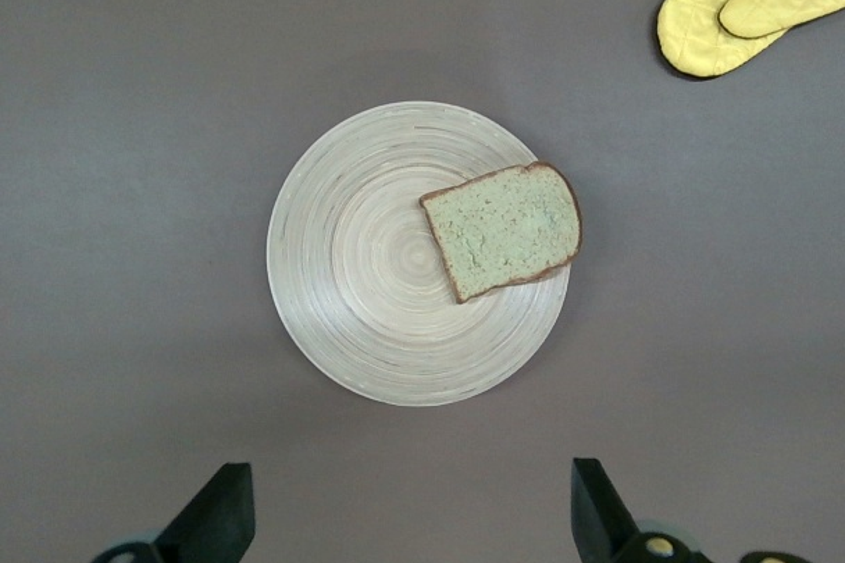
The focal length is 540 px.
### what's the forward distance to the bread from the fingertips along the gripper's axis
(in cm)
36.2 centimetres

### How far does the plate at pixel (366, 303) lie from the point of view of this shot, in cm?
56.3 centimetres

### Is the plate right of the gripper or left of it?
left

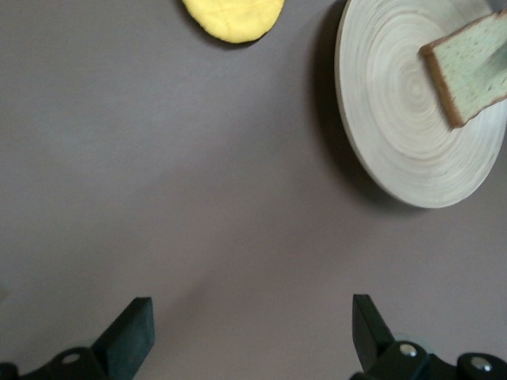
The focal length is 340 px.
### what's the forward distance to the plate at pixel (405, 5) from the fingertips along the gripper's axis
(in cm)
25.3 centimetres

### How far does the bread at pixel (478, 64) lie from the point of view of this shot, in cm?
43.1 centimetres

### Is the bread at pixel (478, 64) right of the gripper or left of it?
right

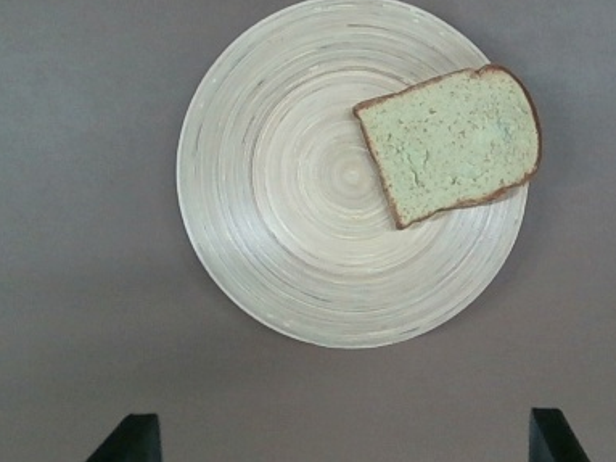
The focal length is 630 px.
### what's the forward distance to the bread from the fingertips along the gripper's axis
(in cm)
36.2 centimetres

### How far does the plate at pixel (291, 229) lie from the point of view of this shot, in cm?
56.3 centimetres

### Is the plate right of the gripper or left of it?
left

